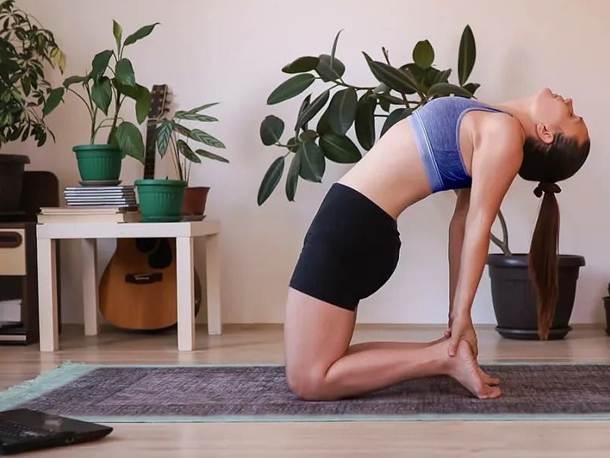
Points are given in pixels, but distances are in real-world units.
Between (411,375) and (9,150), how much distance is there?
95.5 inches

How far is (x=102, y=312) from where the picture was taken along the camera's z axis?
12.1ft

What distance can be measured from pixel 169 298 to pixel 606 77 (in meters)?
2.04

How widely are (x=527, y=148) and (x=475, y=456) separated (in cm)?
85

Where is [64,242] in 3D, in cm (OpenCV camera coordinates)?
(-107, 6, 396)

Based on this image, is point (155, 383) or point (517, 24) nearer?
point (155, 383)

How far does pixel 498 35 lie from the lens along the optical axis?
3777mm

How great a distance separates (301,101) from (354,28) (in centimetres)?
38

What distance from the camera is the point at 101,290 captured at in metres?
3.68

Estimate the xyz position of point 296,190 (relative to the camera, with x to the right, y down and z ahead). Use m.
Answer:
(-0.04, -0.16, 3.88)

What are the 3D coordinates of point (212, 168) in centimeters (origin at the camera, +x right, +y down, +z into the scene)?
(-41, -26, 391)

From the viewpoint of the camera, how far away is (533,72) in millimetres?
3782

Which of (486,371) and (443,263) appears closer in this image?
(486,371)

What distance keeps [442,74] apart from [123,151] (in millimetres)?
1246

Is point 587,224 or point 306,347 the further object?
point 587,224

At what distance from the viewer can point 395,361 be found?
224 centimetres

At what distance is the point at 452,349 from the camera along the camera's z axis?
2195 mm

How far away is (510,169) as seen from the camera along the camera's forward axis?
7.07 ft

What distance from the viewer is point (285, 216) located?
3888 millimetres

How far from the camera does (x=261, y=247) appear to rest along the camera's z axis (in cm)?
390

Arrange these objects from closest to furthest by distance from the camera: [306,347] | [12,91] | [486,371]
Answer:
[306,347] → [486,371] → [12,91]

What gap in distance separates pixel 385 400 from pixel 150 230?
4.30 feet

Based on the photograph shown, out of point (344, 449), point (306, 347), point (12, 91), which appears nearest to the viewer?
point (344, 449)
